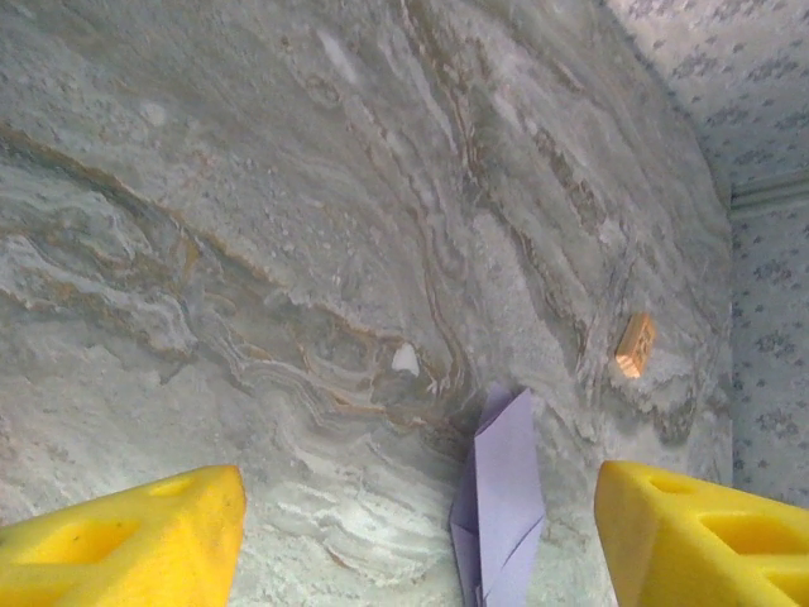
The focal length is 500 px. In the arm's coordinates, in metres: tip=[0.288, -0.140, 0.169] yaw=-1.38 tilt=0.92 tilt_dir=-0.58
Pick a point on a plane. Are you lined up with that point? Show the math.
Plane: at (506, 500)
Spot straight below the gripper: (167, 433)
Error right in the picture ~ 0.212 m
Error up in the picture ~ -0.055 m
Picture right, in the arm's axes = (cos(yaw), sin(yaw)) = (cos(-1.38), sin(-1.38)) = (0.190, -0.982)
Picture up, in the arm's axes = (-sin(yaw), cos(yaw)) = (0.982, 0.190)
Move = error right * picture right + error up * picture up = 0.212 * (0.190, -0.982) + (-0.055) * (0.982, 0.190) = (-0.014, -0.219) m
New position = tip + move = (0.288, -0.140) + (-0.014, -0.219) = (0.274, -0.359) m
Length of the move = sqrt((-0.014)**2 + (-0.219)**2) = 0.219 m
Lined up (within 0.02 m)? 0.219 >= 0.02, so no
